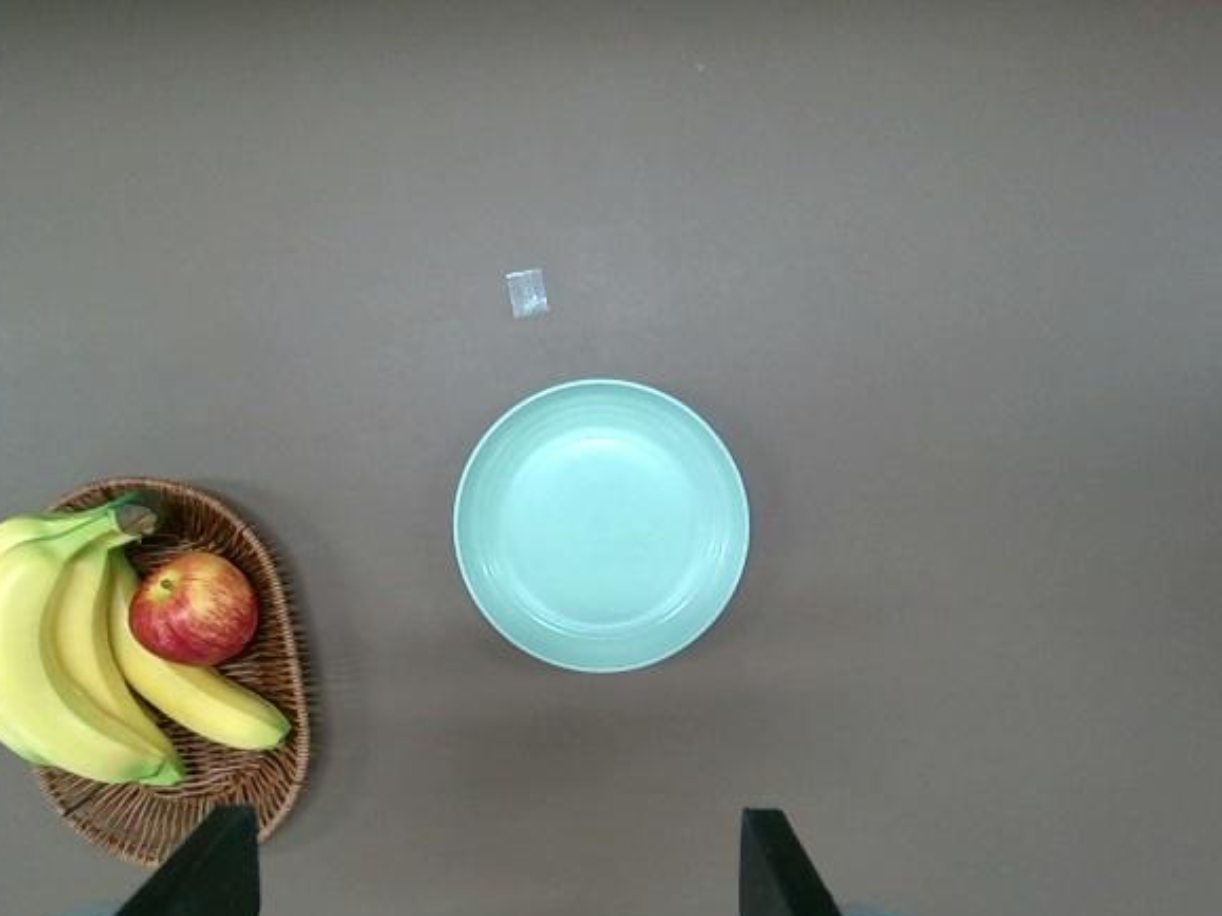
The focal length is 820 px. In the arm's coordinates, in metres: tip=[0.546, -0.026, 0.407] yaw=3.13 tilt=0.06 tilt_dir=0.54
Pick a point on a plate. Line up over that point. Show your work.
Plate: pixel (600, 511)
Going straight down, the gripper lands at: (570, 534)
Gap right in the image ≈ 0.021 m
Gap up in the image ≈ 0.015 m
Image right, in the arm's axes = (cos(yaw), sin(yaw)) = (cos(3.13), sin(3.13)) = (-1.000, 0.012)
Image up, in the arm's axes = (-sin(yaw), cos(yaw)) = (-0.012, -1.000)
Move = gap right × image right + gap up × image up = 0.021 × (-1.000, 0.012) + 0.015 × (-0.012, -1.000) = (-0.021, -0.015) m
Target = tip + move = (0.546, -0.026) + (-0.021, -0.015) = (0.525, -0.041) m
Distance to move = √((-0.021)² + (-0.015)²) = 0.026 m
Lined up before the move (within 0.02 m)? 0.026 ≥ 0.02, so no
